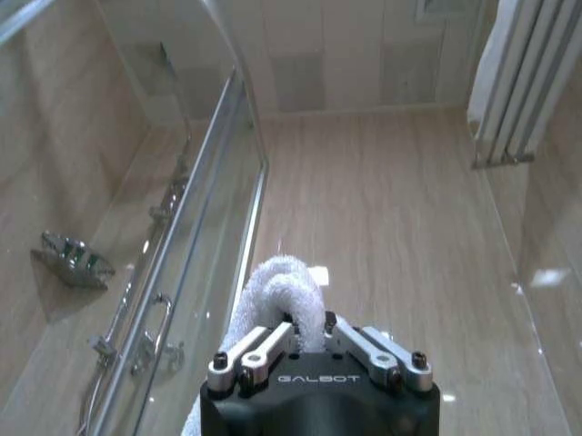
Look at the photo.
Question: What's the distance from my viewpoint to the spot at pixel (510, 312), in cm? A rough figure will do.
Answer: I'd estimate 105 cm.

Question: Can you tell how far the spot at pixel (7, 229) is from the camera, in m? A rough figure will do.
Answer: Its depth is about 1.14 m.

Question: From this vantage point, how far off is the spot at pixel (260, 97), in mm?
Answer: It's roughly 1745 mm from the lens.

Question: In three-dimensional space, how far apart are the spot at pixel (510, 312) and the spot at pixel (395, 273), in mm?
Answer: It comes to 406 mm.

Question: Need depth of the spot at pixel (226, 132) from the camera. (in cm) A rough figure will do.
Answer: About 115 cm.

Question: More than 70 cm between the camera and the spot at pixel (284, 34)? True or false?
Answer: True.

